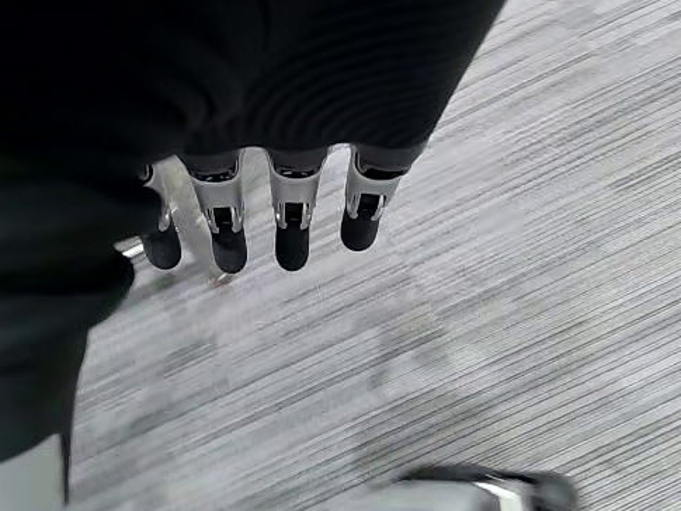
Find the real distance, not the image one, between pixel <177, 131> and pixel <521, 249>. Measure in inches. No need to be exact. 25in
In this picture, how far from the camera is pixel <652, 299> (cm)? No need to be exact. 62cm
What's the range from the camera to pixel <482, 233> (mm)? 662mm
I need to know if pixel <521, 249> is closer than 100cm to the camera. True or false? True
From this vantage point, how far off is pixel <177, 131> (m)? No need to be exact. 0.06m
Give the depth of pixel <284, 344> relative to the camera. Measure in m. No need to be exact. 0.62m
